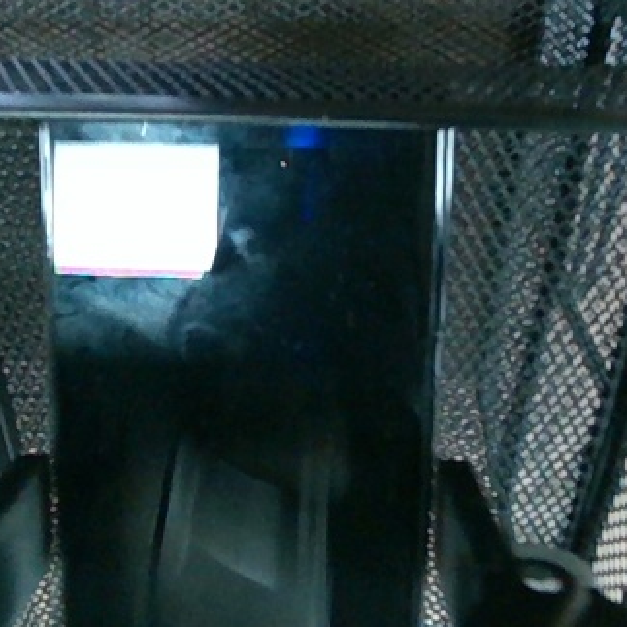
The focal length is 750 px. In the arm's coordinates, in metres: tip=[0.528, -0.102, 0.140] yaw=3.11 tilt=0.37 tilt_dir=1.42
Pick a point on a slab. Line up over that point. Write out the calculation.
Slab: at (239, 383)
Going straight down, the gripper lands at: (248, 484)
Error right in the image ≈ 0.000 m
Error up in the image ≈ 0.033 m
Image right, in the arm's axes = (cos(yaw), sin(yaw)) = (cos(3.11), sin(3.11)) = (-1.000, 0.032)
Image up, in the arm's axes = (-sin(yaw), cos(yaw)) = (-0.032, -1.000)
Move = error right · image right + error up · image up = 0.000 · (-1.000, 0.032) + 0.033 · (-0.032, -1.000) = (-0.001, -0.033) m
Goal = tip + move = (0.528, -0.102) + (-0.001, -0.033) = (0.527, -0.135) m
Distance to move = √((-0.001)² + (-0.033)²) = 0.033 m
Lined up before the move (within 0.02 m)? 0.033 ≥ 0.02, so no
